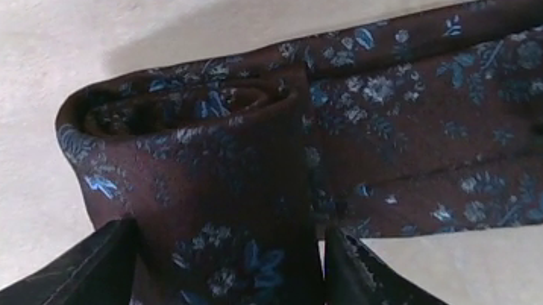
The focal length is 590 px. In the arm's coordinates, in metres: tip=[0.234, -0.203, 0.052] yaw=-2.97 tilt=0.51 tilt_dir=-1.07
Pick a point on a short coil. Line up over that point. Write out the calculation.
Short coil: pixel (220, 211)
Spot straight below the gripper: (227, 237)
Error right in the picture ~ 0.002 m
Error up in the picture ~ 0.017 m
Picture right, in the arm's axes = (cos(yaw), sin(yaw)) = (cos(-2.97), sin(-2.97)) = (-0.985, -0.171)
Picture up, in the arm's axes = (-sin(yaw), cos(yaw)) = (0.171, -0.985)
Move = error right * picture right + error up * picture up = 0.002 * (-0.985, -0.171) + 0.017 * (0.171, -0.985) = (0.001, -0.017) m
Goal = tip + move = (0.234, -0.203) + (0.001, -0.017) = (0.235, -0.220) m
Length of the move = sqrt(0.001**2 + (-0.017)**2) = 0.017 m
Lined up already (within 0.02 m)? 0.017 < 0.02, so yes
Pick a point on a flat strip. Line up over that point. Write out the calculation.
Flat strip: pixel (493, 120)
Spot straight below the gripper: (227, 237)
Error right in the picture ~ 0.064 m
Error up in the picture ~ 0.026 m
Picture right, in the arm's axes = (cos(yaw), sin(yaw)) = (cos(-2.97), sin(-2.97)) = (-0.985, -0.171)
Picture up, in the arm's axes = (-sin(yaw), cos(yaw)) = (0.171, -0.985)
Move = error right * picture right + error up * picture up = 0.064 * (-0.985, -0.171) + 0.026 * (0.171, -0.985) = (-0.059, -0.037) m
Goal = tip + move = (0.234, -0.203) + (-0.059, -0.037) = (0.175, -0.240) m
Length of the move = sqrt((-0.059)**2 + (-0.037)**2) = 0.070 m
Lined up already (within 0.02 m)? 0.070 >= 0.02, so no
